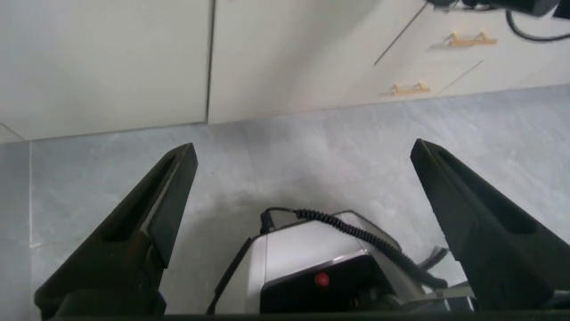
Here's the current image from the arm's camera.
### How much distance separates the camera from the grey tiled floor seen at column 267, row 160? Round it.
The camera is 91 cm from the grey tiled floor seen at column 267, row 160.

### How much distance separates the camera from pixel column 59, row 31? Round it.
The camera is 43 cm from pixel column 59, row 31.

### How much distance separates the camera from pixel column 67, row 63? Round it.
The camera is 49 cm from pixel column 67, row 63.

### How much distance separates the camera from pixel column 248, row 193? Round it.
The camera is 86 cm from pixel column 248, row 193.

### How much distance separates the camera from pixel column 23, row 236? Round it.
The camera is 65 cm from pixel column 23, row 236.

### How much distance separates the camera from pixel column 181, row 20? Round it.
The camera is 47 cm from pixel column 181, row 20.

